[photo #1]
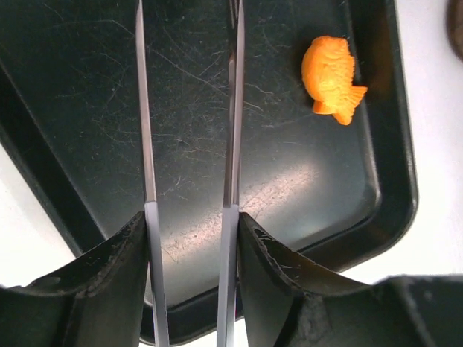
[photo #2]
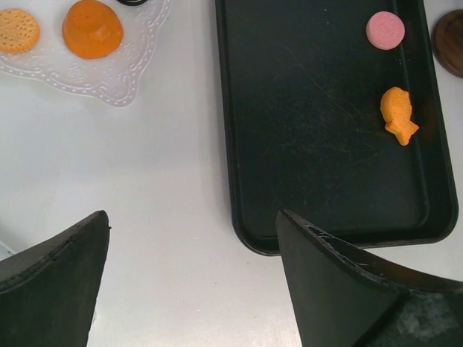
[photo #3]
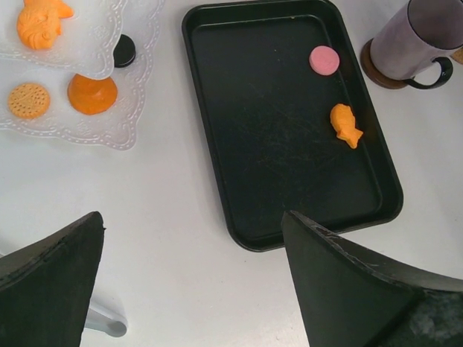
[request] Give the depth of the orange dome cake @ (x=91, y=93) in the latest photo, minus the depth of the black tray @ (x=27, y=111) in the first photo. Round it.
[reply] 20 centimeters
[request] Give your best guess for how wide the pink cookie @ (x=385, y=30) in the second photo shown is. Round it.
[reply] 5 centimeters
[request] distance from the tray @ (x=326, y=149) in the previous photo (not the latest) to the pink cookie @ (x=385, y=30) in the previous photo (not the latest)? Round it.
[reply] 16 centimeters
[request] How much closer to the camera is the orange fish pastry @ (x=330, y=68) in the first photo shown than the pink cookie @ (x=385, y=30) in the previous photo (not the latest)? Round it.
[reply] 17 centimeters
